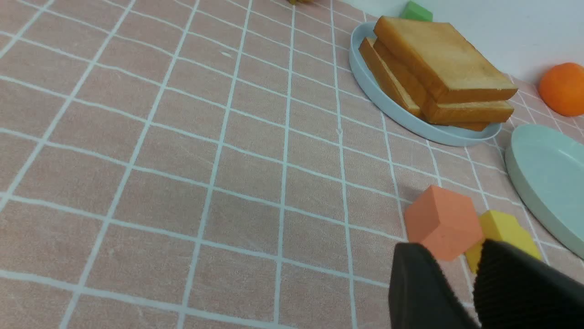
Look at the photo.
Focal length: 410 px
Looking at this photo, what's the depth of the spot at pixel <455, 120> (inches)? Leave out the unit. 15.9
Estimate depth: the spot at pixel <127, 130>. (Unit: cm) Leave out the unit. 27.3
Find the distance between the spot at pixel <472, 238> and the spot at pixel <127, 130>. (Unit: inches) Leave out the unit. 9.5
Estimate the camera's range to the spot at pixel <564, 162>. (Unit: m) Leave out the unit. 0.483
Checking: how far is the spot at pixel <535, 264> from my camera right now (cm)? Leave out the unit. 10.2
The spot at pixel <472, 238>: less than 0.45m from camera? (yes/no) Yes.
